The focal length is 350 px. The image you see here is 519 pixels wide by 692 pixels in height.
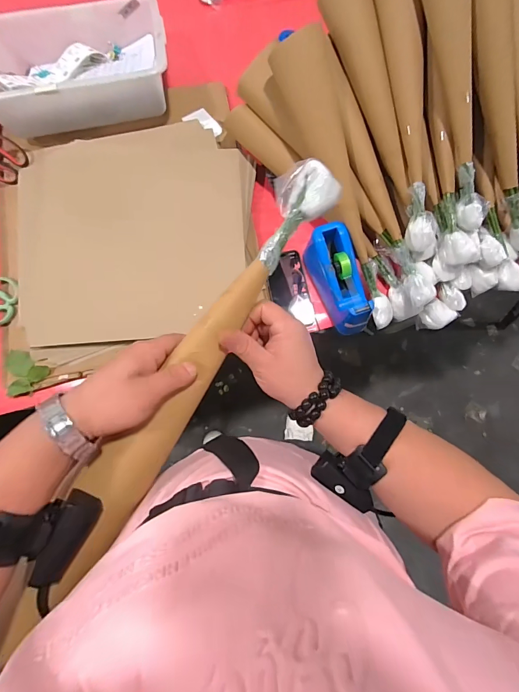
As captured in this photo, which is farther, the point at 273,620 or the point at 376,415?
the point at 376,415

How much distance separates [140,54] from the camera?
770 mm

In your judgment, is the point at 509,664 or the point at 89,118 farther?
the point at 89,118

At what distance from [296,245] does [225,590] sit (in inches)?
24.80

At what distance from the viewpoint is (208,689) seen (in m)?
0.213

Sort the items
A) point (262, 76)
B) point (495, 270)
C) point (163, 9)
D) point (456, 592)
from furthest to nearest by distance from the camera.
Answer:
point (163, 9) → point (495, 270) → point (262, 76) → point (456, 592)

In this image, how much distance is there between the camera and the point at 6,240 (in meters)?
0.756

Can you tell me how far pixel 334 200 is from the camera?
0.362 metres

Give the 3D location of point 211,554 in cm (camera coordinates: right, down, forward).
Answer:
(-3.3, 14.8, 28.0)

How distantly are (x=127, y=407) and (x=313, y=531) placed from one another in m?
0.187

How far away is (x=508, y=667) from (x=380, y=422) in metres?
0.195

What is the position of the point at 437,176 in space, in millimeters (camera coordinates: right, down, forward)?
(346, -331, 632)

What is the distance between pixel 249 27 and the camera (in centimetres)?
83.6

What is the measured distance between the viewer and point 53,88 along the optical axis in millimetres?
643

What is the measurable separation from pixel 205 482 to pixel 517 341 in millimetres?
1646

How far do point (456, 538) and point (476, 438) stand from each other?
1.365 m

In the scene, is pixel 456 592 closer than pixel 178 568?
No

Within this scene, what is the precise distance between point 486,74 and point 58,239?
901mm

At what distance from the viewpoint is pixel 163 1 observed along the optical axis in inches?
33.44

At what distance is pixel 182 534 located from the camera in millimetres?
305

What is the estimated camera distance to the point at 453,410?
4.847ft

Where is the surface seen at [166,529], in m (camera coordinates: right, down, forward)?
(-0.075, 0.147, 0.317)

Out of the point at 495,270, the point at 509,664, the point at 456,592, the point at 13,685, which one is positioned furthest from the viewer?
the point at 495,270
